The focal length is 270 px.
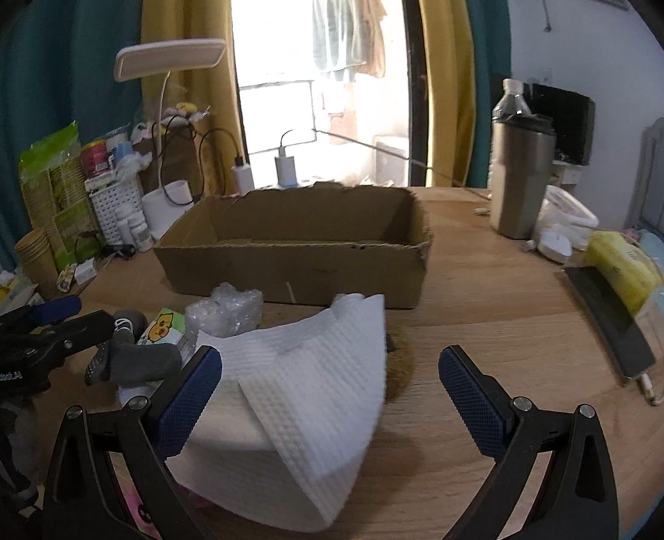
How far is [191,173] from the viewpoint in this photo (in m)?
0.446

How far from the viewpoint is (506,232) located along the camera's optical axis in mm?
305

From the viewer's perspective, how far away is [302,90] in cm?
167.7

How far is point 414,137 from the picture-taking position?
109.9 cm

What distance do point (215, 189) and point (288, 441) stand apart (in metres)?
0.568

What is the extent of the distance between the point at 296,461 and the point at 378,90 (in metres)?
1.797

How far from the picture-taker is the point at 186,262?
0.731 feet

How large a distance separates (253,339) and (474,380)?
13.5 cm

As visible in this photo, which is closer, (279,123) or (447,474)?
(447,474)

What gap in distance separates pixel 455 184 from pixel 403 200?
2.697ft

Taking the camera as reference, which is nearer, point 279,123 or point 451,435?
point 451,435

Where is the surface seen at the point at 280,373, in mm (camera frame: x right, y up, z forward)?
(-28, -57, 137)

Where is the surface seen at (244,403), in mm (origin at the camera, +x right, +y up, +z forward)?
(-45, -69, 120)

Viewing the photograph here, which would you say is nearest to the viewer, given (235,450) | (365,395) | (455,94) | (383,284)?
(235,450)

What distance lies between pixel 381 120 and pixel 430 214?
1468 mm

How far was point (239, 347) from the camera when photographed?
16.1 cm

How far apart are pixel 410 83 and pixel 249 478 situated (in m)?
1.318

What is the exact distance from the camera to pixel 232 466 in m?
0.102

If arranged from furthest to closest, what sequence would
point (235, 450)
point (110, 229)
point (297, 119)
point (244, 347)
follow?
point (297, 119) > point (110, 229) > point (244, 347) > point (235, 450)

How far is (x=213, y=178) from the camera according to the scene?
1.723 feet

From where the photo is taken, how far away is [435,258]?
0.284m

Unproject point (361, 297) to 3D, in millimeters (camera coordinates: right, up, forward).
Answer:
(20, -18, 179)

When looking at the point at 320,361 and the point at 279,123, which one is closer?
the point at 320,361
